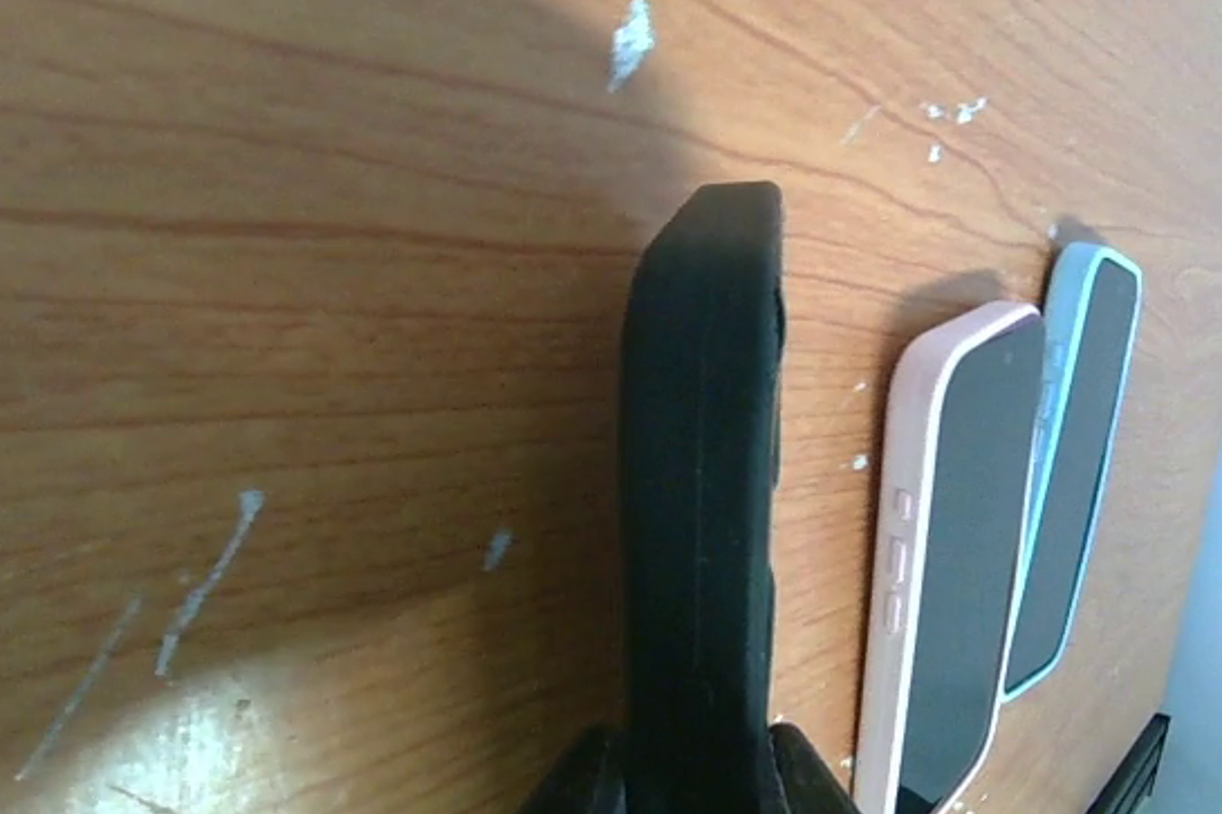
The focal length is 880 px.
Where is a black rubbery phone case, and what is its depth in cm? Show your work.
Pixel: (707, 303)
Edges: (626, 584), (772, 588)
Apparent span = √((772 - 626)² + (588 - 584)²) = 146 px
Physical span ≈ 1.2 cm
Depth = focal length · physical span / apparent span = 880 · 1.2 / 146 = 7.2 cm
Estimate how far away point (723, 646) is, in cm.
7.2
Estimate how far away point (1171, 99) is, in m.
0.346
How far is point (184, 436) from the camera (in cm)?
8.5
